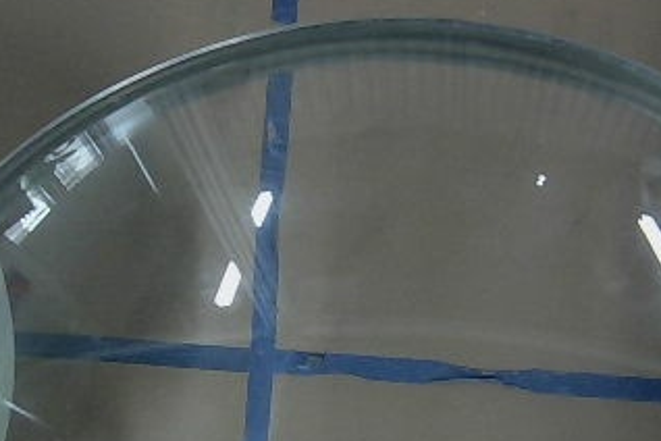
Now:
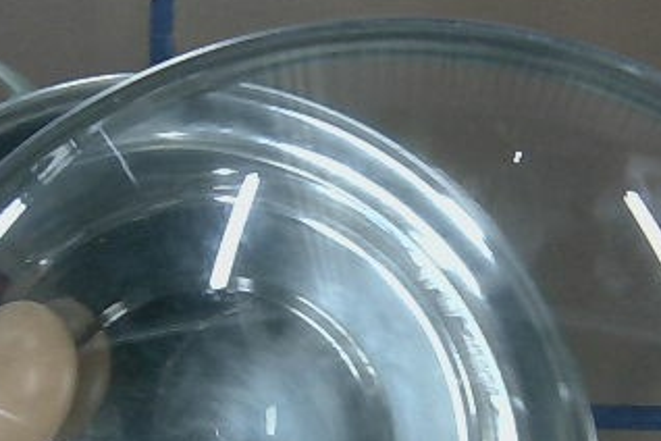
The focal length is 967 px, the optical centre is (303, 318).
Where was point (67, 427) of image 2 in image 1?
out of view
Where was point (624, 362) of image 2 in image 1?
[137, 297]
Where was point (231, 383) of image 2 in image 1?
out of view
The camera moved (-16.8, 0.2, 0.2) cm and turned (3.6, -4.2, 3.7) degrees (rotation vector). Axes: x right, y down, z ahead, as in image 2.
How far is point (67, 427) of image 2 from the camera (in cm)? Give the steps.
Match in image 1: out of view, so can't triangulate
Depth by eye ~ 25.0 cm
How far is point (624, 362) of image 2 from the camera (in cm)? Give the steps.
Match in image 1: (137, 297)
Lens distortion: small
Without the rotation = (137, 297) rotated by (-3.6, 4.2, -3.7) degrees = (210, 366)
Parallax in x = 210 - 624 = -414 px
Pixels from centre = 210 - 303 = -93 px
Depth = (focal length * move right - pixels from centre * move ahead) / parallax = (967 * (-16.8) - (-93) * 0.2) / (-414) = (-16245.6 - (-18.6)) / (-414) = -16227 / (-414) = 39.2 cm
